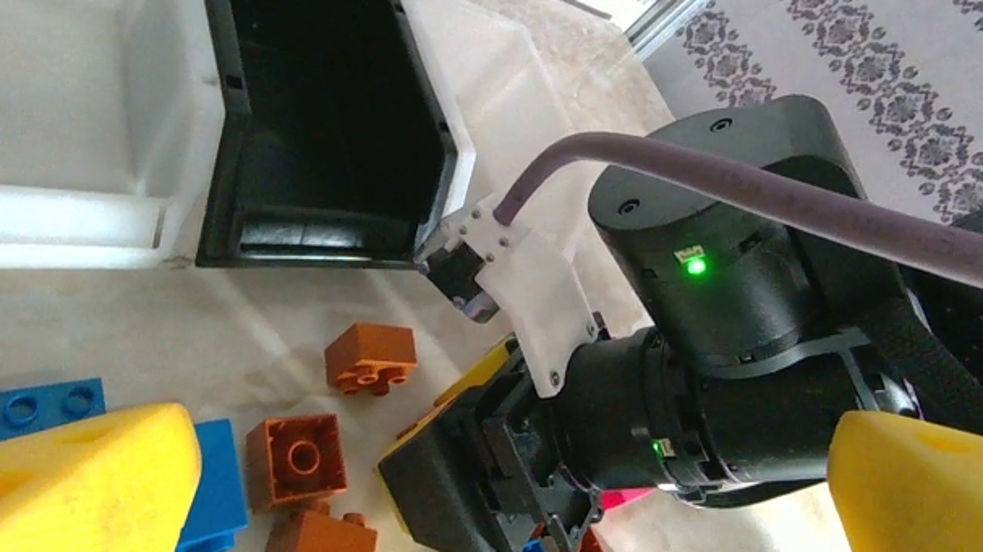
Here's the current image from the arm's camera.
**Question:** If a gripper meant to grasp the rightmost of the orange lego located at [373, 358] or the blue brick located at [217, 515] in the image slipped onto the other one, which did it end up grasping?
**Answer:** the blue brick

**Question:** If the blue brick located at [217, 515] and the orange lego located at [373, 358] were packed in a box in reverse order from how the photo shows them, which side would the orange lego located at [373, 358] be on, right or left?
**Answer:** left

**Question:** Suppose I mirror this picture across its vertical axis. Would the black container located at [336, 159] then appear on the right or left?
**Answer:** right

**Question:** To slide the black container located at [336, 159] away from the centre of the photo, which side of it should you push on, left or right?
**Answer:** right

